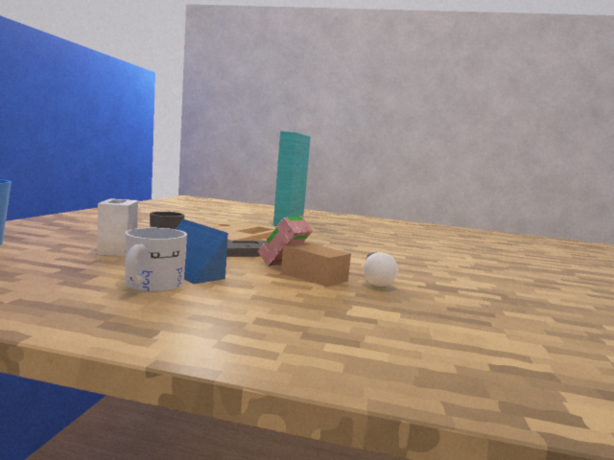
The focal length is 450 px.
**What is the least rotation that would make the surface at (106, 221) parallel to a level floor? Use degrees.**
about 90°

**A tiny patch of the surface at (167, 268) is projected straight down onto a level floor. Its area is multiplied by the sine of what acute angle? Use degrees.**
about 2°

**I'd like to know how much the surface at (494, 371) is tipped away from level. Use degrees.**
about 0°

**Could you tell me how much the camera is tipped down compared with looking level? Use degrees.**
about 10°

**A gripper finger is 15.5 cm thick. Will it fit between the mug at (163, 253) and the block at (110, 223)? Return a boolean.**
false

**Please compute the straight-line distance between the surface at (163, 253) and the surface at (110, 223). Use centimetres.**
about 18.3 cm

